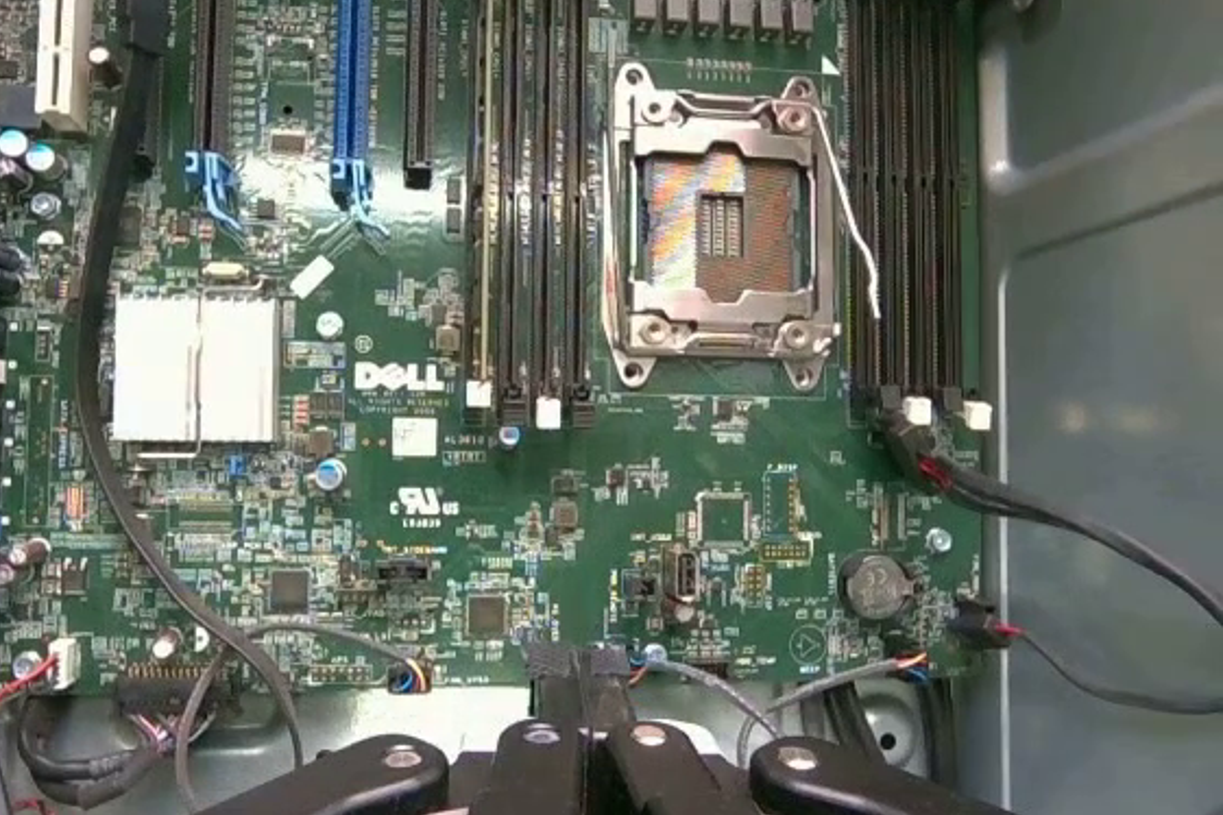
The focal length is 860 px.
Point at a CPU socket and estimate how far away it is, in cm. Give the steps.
Position in the image: (716, 210)
Endpoints: (719, 355), (722, 95)
Span in the image = √((722 − 719)² + (355 − 95)²) = 260 px
Physical span ≈ 8.3 cm
Depth = focal length × physical span / span in the image = 860 × 8.3 / 260 = 27.5 cm
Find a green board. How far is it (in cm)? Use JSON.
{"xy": [727, 465], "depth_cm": 27.1}
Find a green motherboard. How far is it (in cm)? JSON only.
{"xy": [430, 410], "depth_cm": 26.0}
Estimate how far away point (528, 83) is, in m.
0.268
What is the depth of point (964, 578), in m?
0.280
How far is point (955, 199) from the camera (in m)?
0.280
